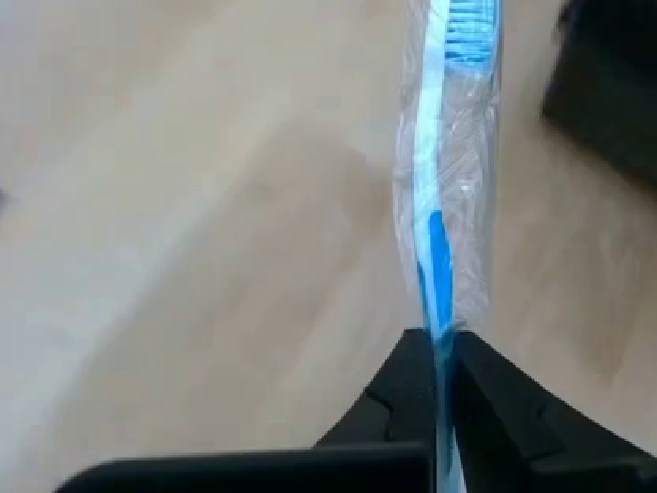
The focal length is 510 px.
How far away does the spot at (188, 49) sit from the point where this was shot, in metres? About 0.189 metres.
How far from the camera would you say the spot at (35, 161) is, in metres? About 0.171 metres.
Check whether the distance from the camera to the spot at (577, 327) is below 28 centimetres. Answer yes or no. Yes.
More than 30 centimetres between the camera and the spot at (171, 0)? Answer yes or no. No.
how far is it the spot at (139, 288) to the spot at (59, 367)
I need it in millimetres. About 29 millimetres.
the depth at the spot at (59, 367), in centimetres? About 15.1 centimetres.
